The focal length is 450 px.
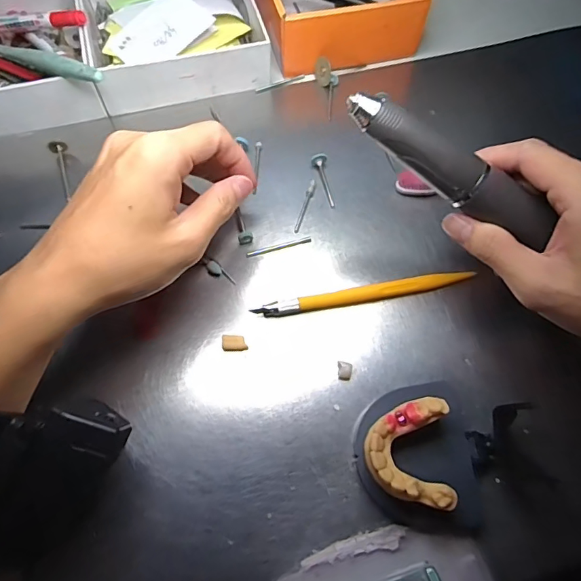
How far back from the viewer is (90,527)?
228mm

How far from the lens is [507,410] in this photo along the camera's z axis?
23.8 cm

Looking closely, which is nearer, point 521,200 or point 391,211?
point 521,200

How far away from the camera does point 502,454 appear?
0.786 ft

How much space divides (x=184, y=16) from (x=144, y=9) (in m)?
0.036

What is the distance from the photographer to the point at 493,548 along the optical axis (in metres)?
0.237

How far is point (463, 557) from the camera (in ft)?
0.750

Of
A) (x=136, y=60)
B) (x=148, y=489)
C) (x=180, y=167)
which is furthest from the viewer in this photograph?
(x=136, y=60)

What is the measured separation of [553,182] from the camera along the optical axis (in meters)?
0.212

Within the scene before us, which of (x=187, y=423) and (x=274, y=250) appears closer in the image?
(x=187, y=423)

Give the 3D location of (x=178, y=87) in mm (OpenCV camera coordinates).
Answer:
(-86, -155, 345)

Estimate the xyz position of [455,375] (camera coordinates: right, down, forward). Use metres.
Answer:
(0.097, 0.050, 0.266)

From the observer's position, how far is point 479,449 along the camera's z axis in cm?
24.1

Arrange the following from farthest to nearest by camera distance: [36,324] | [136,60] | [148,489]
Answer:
[136,60]
[148,489]
[36,324]

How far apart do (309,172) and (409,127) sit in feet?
0.374

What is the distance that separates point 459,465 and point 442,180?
149mm

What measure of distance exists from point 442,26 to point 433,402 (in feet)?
1.329

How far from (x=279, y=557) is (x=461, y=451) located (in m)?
0.109

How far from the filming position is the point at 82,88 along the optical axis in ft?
1.068

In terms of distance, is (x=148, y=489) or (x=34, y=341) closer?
(x=34, y=341)

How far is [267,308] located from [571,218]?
0.540 feet

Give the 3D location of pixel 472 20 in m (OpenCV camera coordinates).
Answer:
(0.182, -0.270, 0.453)

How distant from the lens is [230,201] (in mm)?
241
